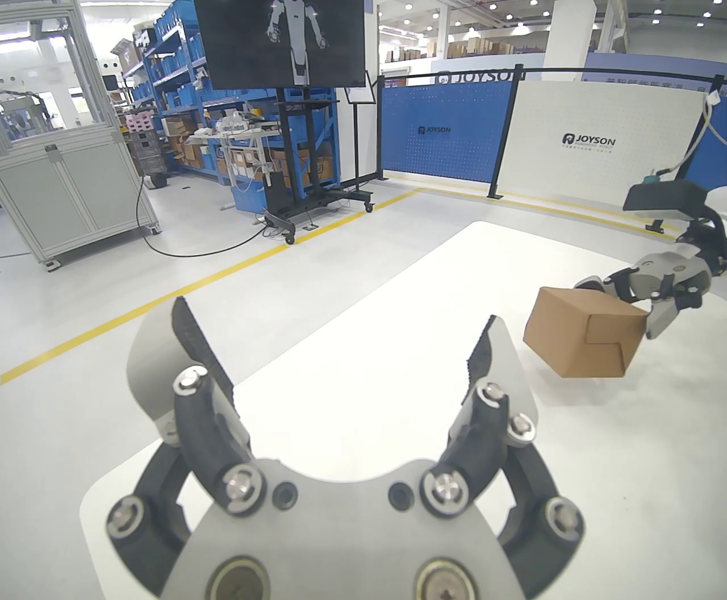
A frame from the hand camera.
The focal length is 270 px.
In the depth comparison of the black screen at (278, 40) and the white panel at (597, 142), the closer one is the black screen.
The grey floor at (84, 294) lies at roughly 1.66 m from the camera.
A straight line from the point at (568, 582) to the white panel at (597, 142) would be 3.16 m long.
From where the picture was taken, the blue panel at (438, 129) is about 2.92 m away.
Out of the point at (370, 463) and the white table at (409, 341), closest to the camera is the point at (370, 463).
From the point at (222, 57) to the grey floor at (84, 294) it is 1.70 m.
Between the point at (519, 136) and the point at (629, 120), the more distant from the lens is the point at (519, 136).
